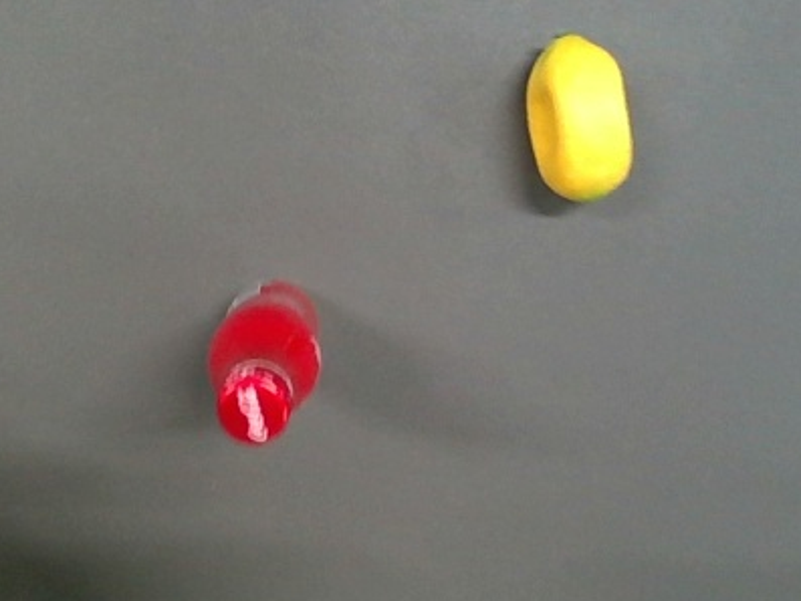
Splitting the picture with one vertical line so the bottle at [265, 353] and the lemon at [580, 122] land on different sides, which side gets the lemon at [580, 122]: left or right?
Options: left | right
right
If the bottle at [265, 353] were turned to face toward the lemon at [580, 122], which way would it face in the image, left or right?
Options: left | right
right
